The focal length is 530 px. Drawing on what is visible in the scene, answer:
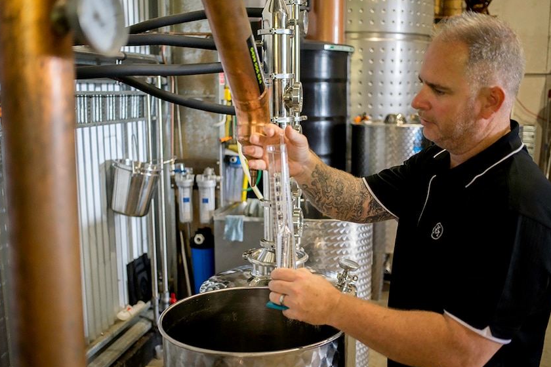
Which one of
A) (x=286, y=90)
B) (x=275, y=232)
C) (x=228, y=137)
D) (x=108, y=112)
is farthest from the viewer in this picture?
(x=228, y=137)

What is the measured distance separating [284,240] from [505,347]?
595mm

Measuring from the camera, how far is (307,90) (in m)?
3.08

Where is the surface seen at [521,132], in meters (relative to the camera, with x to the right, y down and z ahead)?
(1.92, -0.40, 4.15)

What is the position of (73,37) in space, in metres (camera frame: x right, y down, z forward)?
(-0.14, -0.10, 0.38)

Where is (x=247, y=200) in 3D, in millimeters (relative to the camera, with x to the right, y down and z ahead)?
(-174, 109, 3316)

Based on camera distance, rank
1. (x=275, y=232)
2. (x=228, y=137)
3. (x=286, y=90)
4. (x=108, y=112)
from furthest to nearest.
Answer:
(x=228, y=137) > (x=108, y=112) > (x=286, y=90) > (x=275, y=232)

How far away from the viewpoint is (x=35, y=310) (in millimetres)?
362

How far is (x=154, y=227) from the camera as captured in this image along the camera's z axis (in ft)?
10.5

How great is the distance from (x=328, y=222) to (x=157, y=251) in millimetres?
1176

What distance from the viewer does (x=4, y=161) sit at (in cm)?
36

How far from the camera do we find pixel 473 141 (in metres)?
1.34

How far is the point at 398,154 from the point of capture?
11.2 ft

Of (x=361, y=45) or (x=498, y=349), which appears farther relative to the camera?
(x=361, y=45)

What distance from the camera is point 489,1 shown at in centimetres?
475

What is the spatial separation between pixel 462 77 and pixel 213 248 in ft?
7.21

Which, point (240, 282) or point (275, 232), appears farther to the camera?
point (240, 282)

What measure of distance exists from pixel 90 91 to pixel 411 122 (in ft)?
6.84

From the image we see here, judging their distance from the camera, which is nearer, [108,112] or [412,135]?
[108,112]

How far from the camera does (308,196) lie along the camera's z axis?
5.55 ft

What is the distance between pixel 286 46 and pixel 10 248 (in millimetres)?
1235

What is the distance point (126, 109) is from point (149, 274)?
1.02 m

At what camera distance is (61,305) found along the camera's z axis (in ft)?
1.22
